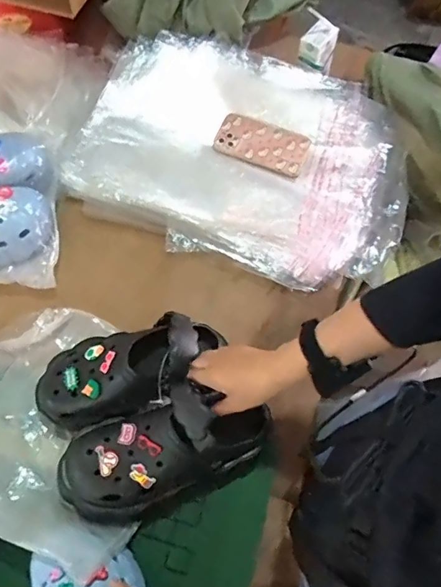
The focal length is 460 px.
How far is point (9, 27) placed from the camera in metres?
0.845

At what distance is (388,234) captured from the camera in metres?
0.753

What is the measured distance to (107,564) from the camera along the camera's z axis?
20.53 inches

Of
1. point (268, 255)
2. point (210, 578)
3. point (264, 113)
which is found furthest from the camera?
point (264, 113)

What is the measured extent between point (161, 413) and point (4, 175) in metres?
0.437

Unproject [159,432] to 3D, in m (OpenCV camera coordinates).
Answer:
(-0.075, 0.170, 0.559)

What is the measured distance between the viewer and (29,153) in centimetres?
72.7

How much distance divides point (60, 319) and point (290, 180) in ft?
1.419

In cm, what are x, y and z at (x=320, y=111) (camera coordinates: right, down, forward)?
(16.9, -30.6, 76.6)

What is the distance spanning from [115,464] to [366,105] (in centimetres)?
69.3

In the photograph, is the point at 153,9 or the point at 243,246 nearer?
the point at 243,246

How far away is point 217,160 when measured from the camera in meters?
0.786

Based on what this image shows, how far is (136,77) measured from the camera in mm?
804

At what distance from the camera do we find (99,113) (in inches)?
31.67

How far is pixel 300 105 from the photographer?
30.34 inches

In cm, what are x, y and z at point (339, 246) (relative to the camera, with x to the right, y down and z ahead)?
(18.7, -7.5, 71.5)

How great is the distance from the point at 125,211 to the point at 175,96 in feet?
0.739

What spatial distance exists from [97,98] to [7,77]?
7.20 inches

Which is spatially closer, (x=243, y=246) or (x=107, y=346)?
(x=107, y=346)

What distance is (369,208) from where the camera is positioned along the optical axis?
75.9 cm

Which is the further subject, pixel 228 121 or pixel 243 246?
pixel 228 121

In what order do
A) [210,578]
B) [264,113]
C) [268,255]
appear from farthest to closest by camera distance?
[264,113]
[268,255]
[210,578]

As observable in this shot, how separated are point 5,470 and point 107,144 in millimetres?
516
